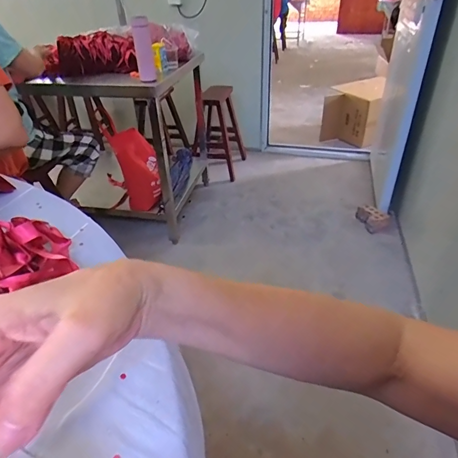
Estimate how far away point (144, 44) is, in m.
1.32
